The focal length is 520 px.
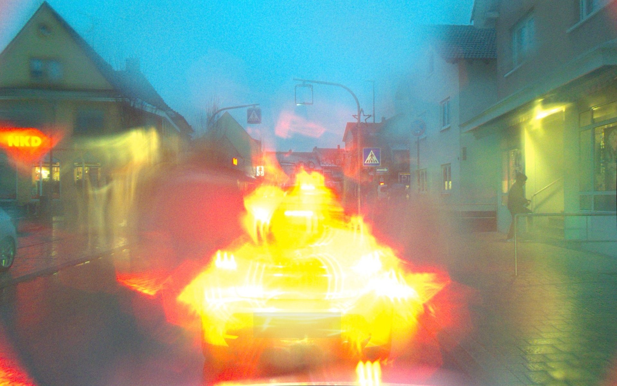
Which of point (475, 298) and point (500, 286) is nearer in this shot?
point (475, 298)

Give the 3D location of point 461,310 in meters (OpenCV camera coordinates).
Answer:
(1.87, 1.44, 6.54)

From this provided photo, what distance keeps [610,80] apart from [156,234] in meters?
14.7

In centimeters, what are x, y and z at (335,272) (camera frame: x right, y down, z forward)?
(18, 64, 422)

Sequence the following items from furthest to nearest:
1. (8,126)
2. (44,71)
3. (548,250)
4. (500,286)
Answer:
(8,126) → (44,71) → (548,250) → (500,286)

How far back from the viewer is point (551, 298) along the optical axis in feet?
22.9

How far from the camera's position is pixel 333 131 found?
2216cm

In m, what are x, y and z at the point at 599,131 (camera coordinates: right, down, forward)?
(6.36, -1.24, 11.54)

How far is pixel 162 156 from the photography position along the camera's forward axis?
34499 mm

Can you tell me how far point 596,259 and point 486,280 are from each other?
9.57 ft

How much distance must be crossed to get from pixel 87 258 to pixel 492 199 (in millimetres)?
15598

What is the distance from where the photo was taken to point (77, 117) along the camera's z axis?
3376 centimetres

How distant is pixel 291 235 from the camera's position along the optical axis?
445 centimetres

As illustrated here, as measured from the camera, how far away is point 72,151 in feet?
110

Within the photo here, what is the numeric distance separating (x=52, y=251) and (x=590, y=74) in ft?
41.9

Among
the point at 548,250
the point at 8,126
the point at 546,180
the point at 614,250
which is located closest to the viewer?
the point at 614,250

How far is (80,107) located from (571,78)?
103 ft

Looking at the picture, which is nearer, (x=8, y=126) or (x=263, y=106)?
(x=263, y=106)

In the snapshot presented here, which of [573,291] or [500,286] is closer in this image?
[573,291]

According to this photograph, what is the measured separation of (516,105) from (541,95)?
1416 millimetres

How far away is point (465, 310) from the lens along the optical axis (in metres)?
6.56

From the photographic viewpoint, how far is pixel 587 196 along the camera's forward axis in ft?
37.4

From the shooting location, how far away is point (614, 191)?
33.5ft
